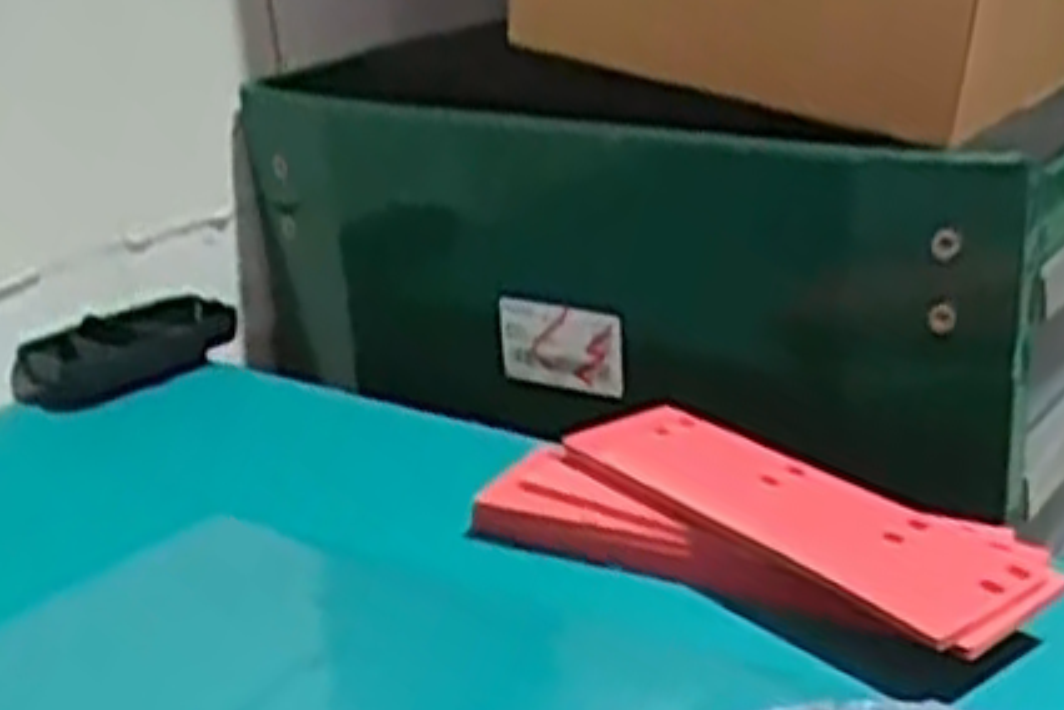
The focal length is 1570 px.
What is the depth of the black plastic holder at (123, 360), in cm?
84.6
